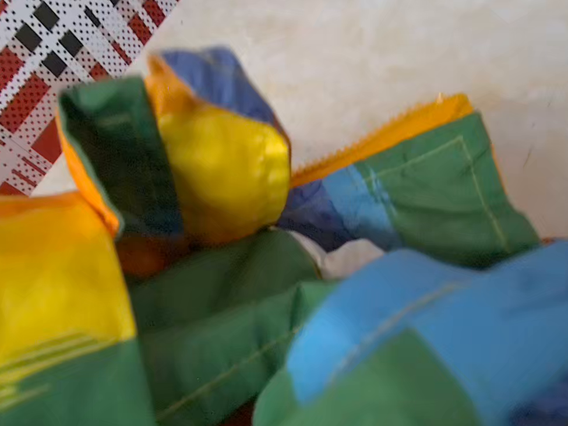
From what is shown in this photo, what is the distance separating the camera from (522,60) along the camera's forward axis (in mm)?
243

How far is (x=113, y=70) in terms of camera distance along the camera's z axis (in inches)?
20.99

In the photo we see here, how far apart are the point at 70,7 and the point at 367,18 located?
35.6cm

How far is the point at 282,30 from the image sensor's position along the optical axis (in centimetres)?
36.3

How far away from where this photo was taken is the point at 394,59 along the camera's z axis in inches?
11.33

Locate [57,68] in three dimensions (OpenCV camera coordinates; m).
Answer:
(-0.270, -0.158, 0.478)

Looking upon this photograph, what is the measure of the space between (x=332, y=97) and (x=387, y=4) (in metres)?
0.087

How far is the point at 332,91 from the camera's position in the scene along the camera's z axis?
0.975 feet

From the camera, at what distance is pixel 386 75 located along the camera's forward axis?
283mm

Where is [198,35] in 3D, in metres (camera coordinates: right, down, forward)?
(-0.088, -0.169, 0.422)

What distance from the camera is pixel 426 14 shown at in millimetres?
297

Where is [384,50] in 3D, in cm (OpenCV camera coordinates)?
(7.2, -10.6, 29.6)

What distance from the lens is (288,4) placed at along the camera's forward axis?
0.380 m

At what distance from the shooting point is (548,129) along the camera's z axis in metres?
0.215

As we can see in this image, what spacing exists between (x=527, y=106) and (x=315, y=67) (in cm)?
15.2
